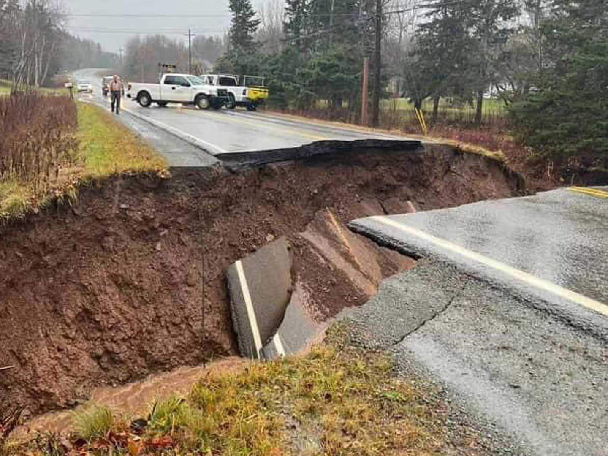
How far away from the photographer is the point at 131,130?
495 inches

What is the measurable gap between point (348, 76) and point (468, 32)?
309 inches

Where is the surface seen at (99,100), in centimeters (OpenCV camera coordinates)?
(-1483, -927, 3449)

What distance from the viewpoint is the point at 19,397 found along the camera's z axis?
4934mm

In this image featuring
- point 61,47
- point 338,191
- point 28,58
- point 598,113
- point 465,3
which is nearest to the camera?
point 338,191

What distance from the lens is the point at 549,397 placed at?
2700 mm

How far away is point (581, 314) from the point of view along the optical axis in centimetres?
339

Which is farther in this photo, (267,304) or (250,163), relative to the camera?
(250,163)

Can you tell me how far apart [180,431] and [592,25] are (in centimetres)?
2220

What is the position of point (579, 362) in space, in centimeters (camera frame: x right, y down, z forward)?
(158, 78, 295)

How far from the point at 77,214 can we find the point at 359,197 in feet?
16.7

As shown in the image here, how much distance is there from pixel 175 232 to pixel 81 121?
1068cm

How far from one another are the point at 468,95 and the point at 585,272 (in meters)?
27.2

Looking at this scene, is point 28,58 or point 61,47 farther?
point 61,47

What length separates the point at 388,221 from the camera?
5594mm

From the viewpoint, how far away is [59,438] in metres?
2.84

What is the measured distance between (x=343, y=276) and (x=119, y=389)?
118 inches

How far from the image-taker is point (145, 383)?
566cm

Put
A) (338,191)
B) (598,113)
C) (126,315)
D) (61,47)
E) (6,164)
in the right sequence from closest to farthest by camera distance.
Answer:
(126,315) → (6,164) → (338,191) → (598,113) → (61,47)

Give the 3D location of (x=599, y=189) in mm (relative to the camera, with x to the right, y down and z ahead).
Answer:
(4494, -584, 7800)

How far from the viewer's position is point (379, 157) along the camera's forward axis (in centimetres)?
1006

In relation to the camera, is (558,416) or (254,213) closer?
(558,416)

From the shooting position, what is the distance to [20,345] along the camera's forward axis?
5.15 meters
